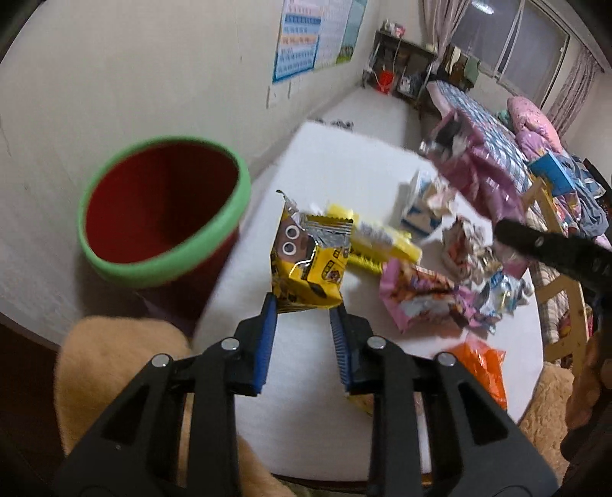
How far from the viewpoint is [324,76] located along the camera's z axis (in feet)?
3.696

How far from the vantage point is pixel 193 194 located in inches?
14.91

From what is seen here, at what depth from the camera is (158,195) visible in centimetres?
35.3

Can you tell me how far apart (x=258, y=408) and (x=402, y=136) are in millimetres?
1807

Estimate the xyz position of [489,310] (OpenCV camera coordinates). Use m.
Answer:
(0.237, 0.090, 0.222)

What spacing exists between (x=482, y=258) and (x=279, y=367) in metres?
0.345

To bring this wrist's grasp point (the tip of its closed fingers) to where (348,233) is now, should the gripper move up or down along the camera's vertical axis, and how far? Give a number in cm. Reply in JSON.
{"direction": "up", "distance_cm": 3.8}

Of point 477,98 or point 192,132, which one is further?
point 477,98

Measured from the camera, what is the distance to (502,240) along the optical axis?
0.121 metres

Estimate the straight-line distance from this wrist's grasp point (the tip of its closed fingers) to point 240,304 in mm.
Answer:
106

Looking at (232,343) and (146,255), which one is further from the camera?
(146,255)

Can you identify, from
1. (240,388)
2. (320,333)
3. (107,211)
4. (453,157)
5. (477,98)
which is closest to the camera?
(240,388)

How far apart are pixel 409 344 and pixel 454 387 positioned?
7.41 inches

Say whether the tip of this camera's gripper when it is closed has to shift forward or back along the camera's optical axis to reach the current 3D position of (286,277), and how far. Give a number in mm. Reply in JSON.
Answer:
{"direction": "back", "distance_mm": 23}

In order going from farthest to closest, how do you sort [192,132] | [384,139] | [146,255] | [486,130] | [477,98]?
[477,98]
[384,139]
[486,130]
[192,132]
[146,255]

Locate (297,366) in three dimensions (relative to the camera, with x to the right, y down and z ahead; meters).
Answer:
(-0.007, 0.113, 0.189)

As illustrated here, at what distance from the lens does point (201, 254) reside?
20.4 centimetres

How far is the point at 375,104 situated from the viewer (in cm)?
185.4

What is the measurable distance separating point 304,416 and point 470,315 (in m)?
0.195

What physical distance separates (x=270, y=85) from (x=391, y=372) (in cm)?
89.2

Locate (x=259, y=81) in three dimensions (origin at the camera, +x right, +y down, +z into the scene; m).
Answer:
(-0.146, -0.520, 0.635)

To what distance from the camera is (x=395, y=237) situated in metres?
0.238

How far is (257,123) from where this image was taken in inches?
30.46

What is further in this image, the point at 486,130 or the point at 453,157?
the point at 486,130

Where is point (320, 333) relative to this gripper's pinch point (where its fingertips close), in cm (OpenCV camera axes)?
(1.5, 5.3, 8.0)

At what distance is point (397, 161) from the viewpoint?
1.339 feet

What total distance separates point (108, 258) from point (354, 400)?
35.2 cm
